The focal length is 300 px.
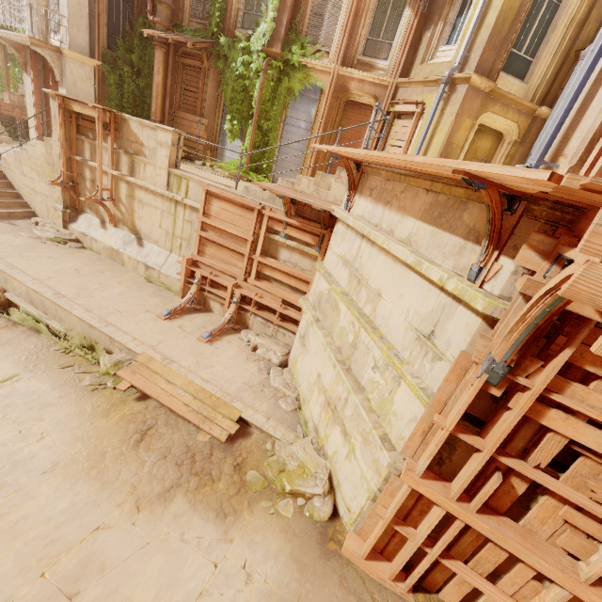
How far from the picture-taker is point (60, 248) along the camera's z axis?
10172 mm

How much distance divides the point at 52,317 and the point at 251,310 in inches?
205

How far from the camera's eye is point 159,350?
708 cm

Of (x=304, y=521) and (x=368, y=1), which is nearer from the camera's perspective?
(x=304, y=521)

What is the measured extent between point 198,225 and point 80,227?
5.28m

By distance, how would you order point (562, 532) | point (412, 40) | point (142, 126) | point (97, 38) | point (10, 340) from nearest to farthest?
point (562, 532)
point (10, 340)
point (142, 126)
point (412, 40)
point (97, 38)

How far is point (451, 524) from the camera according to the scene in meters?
3.35

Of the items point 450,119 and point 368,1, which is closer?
point 450,119

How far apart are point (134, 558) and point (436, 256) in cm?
532

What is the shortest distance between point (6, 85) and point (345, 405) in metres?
30.3

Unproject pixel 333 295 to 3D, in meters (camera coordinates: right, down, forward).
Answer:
(0.63, -0.10, 5.86)

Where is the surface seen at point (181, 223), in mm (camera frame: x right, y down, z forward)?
(-3692, -2389, 9266)

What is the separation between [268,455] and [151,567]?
7.34ft

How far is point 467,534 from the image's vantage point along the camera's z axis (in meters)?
3.38

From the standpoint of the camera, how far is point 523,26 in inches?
345

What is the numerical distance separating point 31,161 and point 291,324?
38.1 feet

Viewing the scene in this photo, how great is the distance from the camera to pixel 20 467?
467 centimetres

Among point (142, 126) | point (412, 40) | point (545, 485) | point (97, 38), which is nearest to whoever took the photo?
point (545, 485)

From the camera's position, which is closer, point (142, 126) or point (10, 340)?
point (10, 340)

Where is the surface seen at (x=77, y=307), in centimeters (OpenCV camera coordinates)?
(-565, 15, 761)

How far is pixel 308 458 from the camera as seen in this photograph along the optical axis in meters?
5.21

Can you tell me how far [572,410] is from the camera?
2.56 meters

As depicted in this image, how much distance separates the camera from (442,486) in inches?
128
